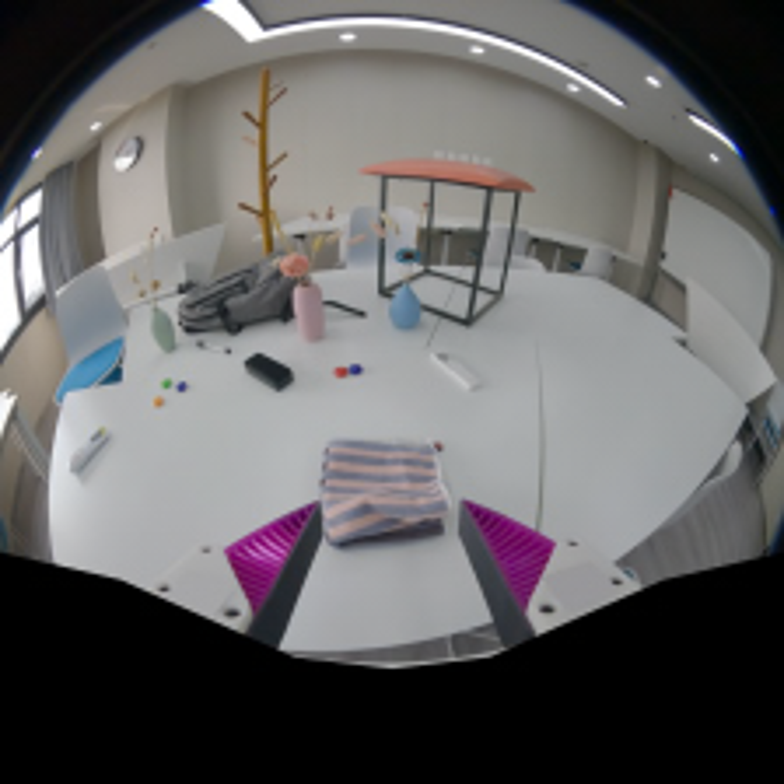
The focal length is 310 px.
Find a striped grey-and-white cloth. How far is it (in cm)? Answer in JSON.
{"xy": [369, 498], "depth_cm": 39.6}
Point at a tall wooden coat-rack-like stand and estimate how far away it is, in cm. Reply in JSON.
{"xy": [264, 215], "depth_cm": 112.2}
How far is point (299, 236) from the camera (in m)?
2.226
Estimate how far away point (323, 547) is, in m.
0.382
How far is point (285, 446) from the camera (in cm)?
52.1
